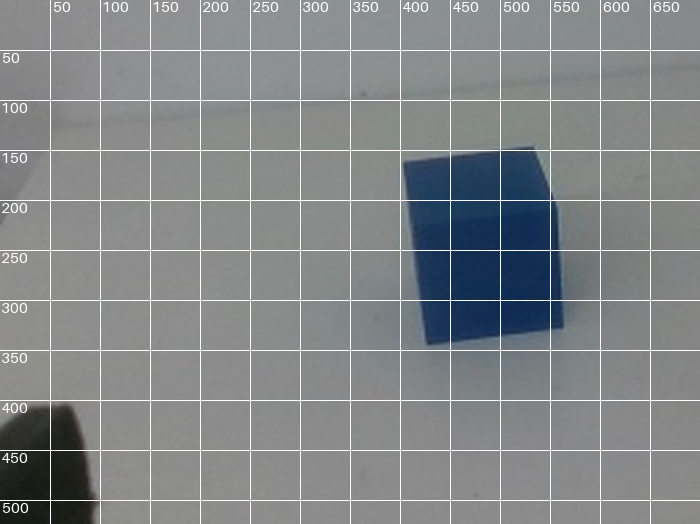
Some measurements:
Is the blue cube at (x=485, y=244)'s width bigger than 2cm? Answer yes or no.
Yes

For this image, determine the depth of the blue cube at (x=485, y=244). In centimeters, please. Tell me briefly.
It's roughly 41.8cm from the lens.

